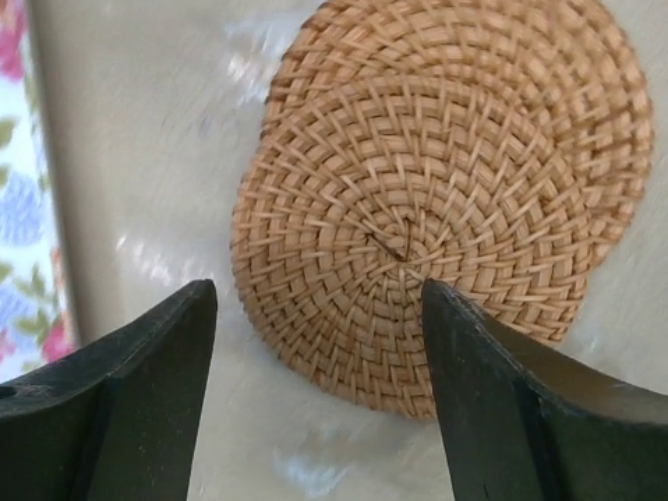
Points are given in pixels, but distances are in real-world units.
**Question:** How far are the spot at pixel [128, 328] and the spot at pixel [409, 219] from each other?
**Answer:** Just about 0.077m.

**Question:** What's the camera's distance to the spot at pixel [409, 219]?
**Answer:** About 0.149m.

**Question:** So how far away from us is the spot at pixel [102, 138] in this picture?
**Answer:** About 0.166m from the camera.

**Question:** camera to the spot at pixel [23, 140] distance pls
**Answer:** Its depth is about 0.169m.

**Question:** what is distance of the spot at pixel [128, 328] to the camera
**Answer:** Approximately 0.106m.

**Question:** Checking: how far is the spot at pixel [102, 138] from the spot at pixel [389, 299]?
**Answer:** Around 0.100m.

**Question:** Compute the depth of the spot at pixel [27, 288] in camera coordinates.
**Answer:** Looks like 0.177m.

